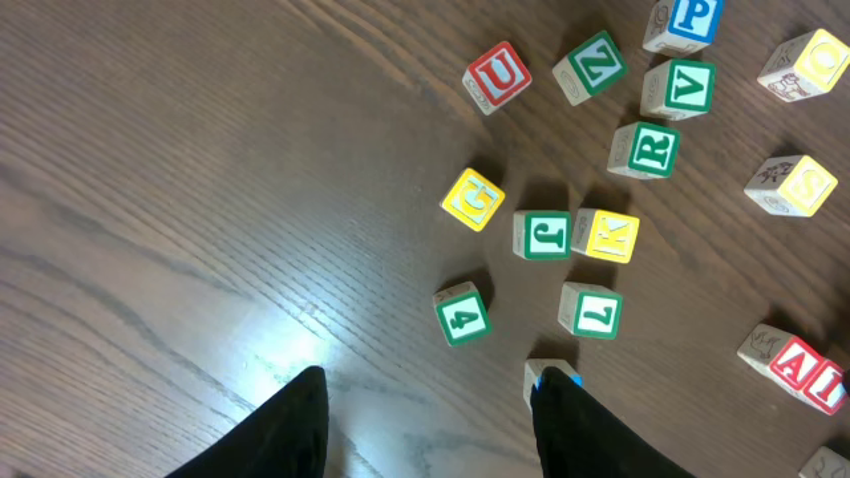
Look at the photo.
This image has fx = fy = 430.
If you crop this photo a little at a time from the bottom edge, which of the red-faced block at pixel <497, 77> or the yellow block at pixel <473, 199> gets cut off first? the yellow block
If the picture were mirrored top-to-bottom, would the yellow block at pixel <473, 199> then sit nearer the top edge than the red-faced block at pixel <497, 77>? yes
